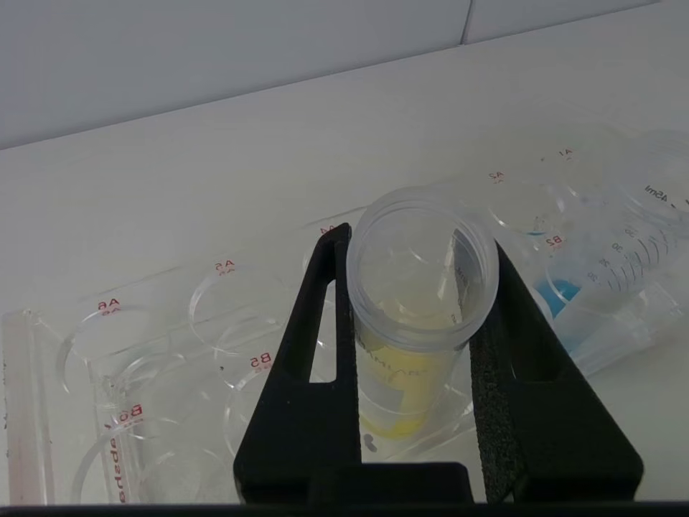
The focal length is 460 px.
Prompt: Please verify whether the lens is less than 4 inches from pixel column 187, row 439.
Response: no

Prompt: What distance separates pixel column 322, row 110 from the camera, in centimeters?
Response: 31.8 centimeters

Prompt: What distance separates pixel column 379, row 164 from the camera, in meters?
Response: 0.290 meters

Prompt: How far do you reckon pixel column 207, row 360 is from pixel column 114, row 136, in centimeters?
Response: 16.8 centimeters

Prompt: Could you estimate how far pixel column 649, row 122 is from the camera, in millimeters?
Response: 326 millimeters

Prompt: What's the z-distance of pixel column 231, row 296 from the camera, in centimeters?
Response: 23.3 centimeters

